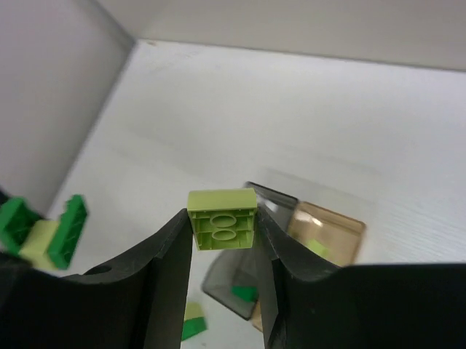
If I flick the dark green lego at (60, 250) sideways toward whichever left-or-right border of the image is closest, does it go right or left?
left
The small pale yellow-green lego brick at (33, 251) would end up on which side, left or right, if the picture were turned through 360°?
left
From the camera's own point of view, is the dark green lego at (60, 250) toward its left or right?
left
